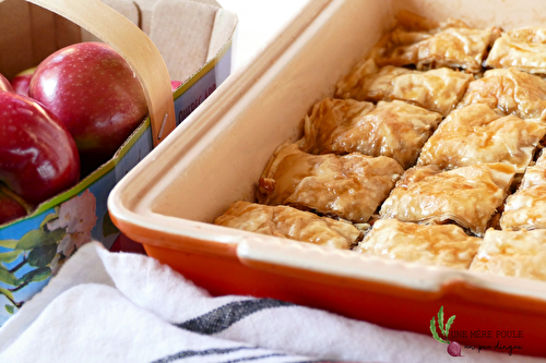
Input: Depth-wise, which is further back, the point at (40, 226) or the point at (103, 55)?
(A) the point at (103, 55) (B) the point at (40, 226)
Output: (A) the point at (103, 55)
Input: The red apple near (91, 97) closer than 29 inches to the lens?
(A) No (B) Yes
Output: (B) Yes
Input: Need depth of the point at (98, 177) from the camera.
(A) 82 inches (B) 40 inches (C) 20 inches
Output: (C) 20 inches
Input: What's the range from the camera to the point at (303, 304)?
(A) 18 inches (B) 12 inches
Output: (A) 18 inches
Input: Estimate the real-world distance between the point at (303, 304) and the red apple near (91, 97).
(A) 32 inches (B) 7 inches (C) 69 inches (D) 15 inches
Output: (B) 7 inches
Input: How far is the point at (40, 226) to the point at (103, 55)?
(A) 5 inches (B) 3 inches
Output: (A) 5 inches
